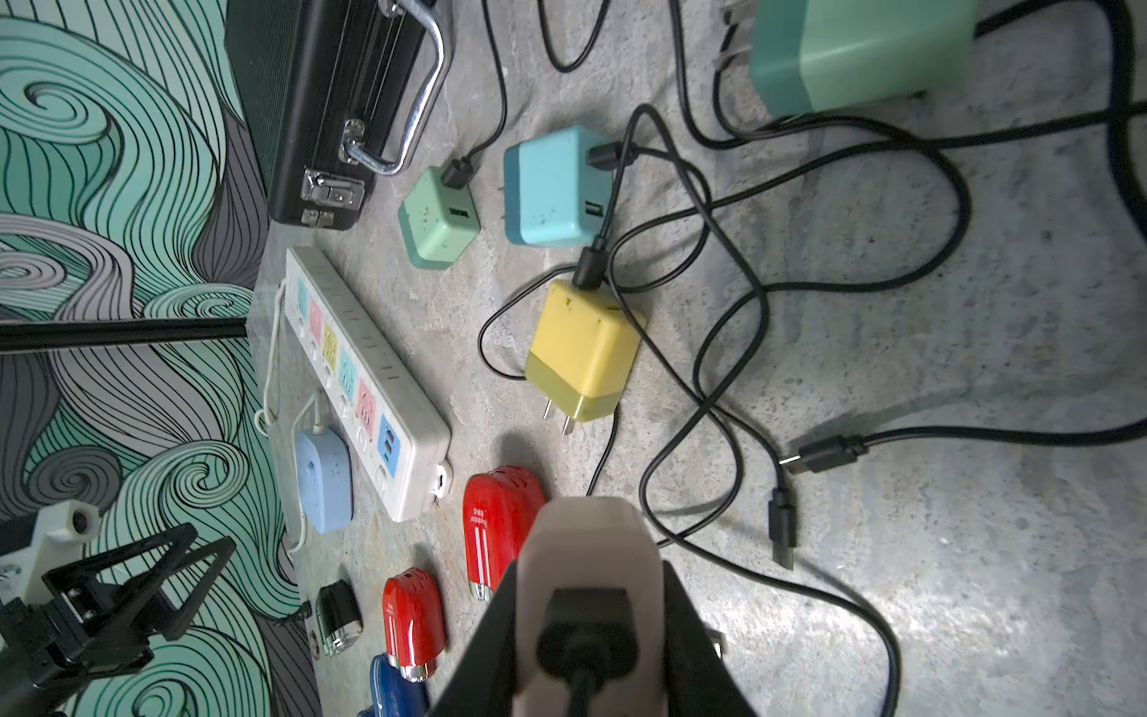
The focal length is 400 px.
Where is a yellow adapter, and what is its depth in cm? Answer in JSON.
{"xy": [583, 348], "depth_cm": 16.2}
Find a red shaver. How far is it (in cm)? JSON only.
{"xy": [496, 533], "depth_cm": 20.7}
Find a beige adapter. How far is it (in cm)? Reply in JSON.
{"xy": [590, 558], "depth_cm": 7.5}
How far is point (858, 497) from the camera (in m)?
0.13
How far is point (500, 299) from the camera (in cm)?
23.8
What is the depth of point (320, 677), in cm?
59.8
